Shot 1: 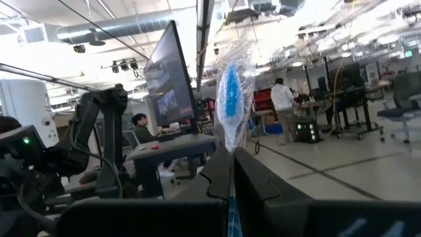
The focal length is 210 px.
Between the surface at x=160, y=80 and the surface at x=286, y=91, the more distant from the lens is the surface at x=286, y=91.
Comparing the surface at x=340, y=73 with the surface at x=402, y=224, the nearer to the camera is the surface at x=402, y=224.
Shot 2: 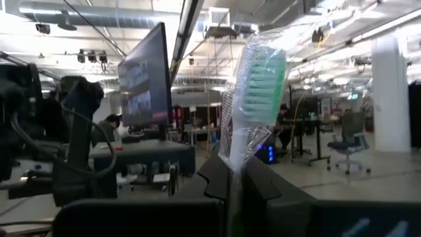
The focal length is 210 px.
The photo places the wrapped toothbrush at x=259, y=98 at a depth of 0.09 m.
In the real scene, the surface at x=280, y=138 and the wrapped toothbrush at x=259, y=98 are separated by 5.52 m, point to point.
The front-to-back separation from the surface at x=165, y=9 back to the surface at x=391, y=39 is 0.92 m.
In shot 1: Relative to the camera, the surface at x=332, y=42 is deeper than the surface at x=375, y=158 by 1.69 m.
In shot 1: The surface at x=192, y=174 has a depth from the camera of 3.67 m.
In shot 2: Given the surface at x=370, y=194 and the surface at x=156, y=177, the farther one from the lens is the surface at x=156, y=177.
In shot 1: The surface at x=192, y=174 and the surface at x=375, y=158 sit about 2.76 m from each other.
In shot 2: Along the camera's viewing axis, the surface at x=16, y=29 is 3.44 m out.
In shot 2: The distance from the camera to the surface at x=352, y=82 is 5.18 m.
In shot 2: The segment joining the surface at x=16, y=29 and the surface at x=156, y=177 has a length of 3.32 m.
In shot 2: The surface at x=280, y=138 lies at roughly 5.31 m from the camera.
